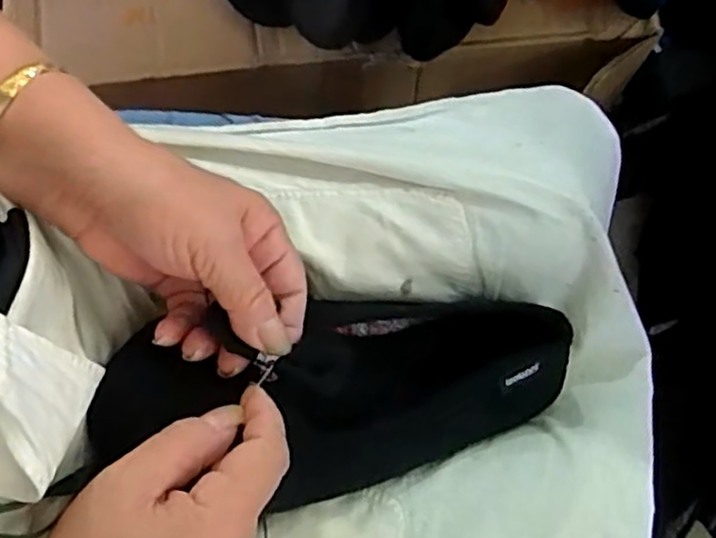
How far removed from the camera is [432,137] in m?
0.405

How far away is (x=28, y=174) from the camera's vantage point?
303mm

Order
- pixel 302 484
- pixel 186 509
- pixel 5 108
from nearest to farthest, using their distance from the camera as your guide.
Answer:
pixel 186 509, pixel 5 108, pixel 302 484

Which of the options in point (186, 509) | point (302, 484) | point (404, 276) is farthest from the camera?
point (404, 276)

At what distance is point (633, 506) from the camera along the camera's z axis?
1.189 feet

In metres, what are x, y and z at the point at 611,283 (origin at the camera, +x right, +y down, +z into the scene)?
(0.150, 0.009, 0.410)

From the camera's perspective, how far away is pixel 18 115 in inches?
11.46

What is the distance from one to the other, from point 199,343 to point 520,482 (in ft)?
0.604

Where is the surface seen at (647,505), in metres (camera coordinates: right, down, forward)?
(0.152, 0.124, 0.363)

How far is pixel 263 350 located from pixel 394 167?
0.131 metres

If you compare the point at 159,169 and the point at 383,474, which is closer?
the point at 159,169

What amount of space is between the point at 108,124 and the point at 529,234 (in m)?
0.226

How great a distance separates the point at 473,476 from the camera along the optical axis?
0.371 meters

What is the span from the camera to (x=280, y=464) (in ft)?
0.949

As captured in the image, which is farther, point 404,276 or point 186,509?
point 404,276

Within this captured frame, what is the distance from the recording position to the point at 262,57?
1.933ft

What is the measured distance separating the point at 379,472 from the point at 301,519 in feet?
0.151

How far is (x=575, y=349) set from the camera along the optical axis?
432 mm

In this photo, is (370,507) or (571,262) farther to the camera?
(571,262)

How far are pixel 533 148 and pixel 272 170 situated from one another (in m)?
0.149

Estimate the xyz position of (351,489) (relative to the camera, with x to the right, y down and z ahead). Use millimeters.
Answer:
(-4, 114, 358)

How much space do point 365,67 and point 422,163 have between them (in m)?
0.254

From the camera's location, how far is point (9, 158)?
0.987 feet
